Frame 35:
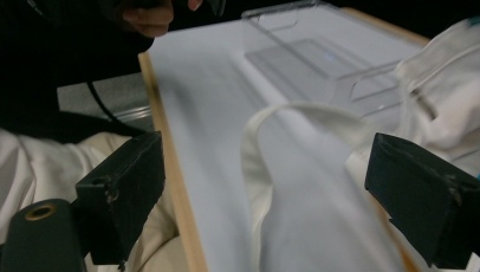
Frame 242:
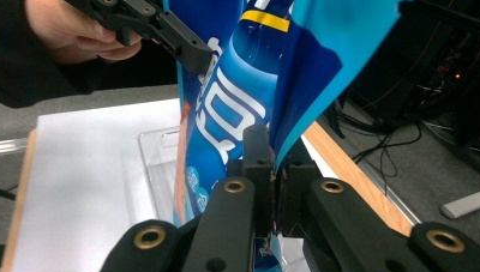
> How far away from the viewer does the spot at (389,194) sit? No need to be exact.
128 cm
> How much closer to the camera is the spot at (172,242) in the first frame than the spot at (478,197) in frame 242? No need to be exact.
100 cm
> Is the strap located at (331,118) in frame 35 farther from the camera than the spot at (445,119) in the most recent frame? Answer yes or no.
no
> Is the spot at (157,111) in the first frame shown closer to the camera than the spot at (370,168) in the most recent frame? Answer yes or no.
yes
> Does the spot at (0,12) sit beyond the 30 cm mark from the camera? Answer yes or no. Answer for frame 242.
no
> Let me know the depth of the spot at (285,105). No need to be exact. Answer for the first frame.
18 cm
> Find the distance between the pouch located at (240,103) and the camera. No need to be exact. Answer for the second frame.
12 cm
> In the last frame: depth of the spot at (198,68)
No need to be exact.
17 cm
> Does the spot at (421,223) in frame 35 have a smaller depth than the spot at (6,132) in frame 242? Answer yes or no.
yes
